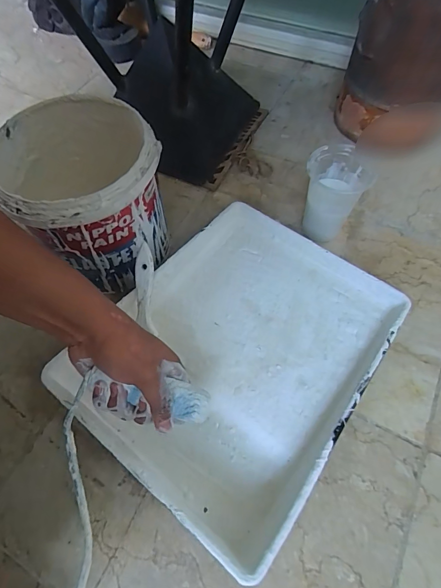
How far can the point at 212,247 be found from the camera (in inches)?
19.37

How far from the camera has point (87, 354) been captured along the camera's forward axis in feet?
1.025

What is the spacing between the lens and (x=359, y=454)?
398 millimetres

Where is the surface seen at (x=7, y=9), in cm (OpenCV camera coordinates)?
(-56.1, -74.8, 87.9)

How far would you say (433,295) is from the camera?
0.486m

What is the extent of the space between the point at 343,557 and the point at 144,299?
0.339 metres

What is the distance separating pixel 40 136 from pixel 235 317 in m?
0.342

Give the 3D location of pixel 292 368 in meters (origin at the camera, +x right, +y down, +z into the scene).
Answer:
(0.086, 0.089, 0.421)

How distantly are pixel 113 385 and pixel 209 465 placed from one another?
0.158 meters

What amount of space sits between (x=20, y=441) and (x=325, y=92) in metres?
0.806

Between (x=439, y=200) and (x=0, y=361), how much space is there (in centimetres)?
69.8

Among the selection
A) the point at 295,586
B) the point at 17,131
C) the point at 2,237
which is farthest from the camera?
the point at 17,131

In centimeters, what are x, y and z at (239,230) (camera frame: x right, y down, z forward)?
(2.8, -9.5, 51.4)

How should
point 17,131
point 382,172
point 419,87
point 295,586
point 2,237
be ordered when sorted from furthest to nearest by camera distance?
1. point 382,172
2. point 419,87
3. point 17,131
4. point 295,586
5. point 2,237

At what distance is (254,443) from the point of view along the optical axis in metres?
0.390

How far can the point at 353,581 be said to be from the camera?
13.64 inches

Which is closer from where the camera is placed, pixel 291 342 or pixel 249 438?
pixel 249 438

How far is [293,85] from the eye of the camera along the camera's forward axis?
0.720m

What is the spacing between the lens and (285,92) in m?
0.708

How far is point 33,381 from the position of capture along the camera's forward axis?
44.6cm

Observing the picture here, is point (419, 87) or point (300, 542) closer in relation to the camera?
point (300, 542)

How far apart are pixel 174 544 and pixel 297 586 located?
4.97 inches
